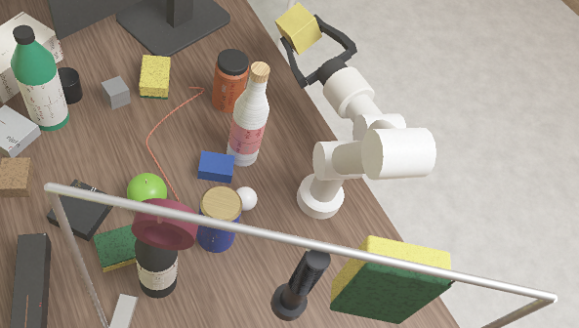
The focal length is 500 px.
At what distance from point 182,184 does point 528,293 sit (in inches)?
25.54

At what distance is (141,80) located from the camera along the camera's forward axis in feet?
3.16

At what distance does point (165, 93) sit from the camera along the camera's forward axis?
3.212ft

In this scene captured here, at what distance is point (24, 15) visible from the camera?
0.95 meters

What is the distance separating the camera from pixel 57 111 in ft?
2.86

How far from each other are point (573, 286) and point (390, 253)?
1870mm

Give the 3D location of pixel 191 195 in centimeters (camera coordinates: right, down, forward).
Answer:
(-17.8, 5.8, 88.6)

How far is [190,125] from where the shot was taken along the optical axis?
0.97 meters

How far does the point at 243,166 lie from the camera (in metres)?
0.94

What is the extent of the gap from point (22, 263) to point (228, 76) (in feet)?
1.55

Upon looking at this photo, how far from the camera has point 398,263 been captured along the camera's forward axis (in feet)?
1.17

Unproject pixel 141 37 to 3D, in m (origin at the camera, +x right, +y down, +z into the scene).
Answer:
(-0.321, -0.272, 1.062)

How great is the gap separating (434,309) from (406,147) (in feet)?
1.28

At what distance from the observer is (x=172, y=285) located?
0.76 m

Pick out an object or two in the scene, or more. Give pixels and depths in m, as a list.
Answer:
- cube [299, 28]: 0.967 m
- block [216, 167]: 0.897 m
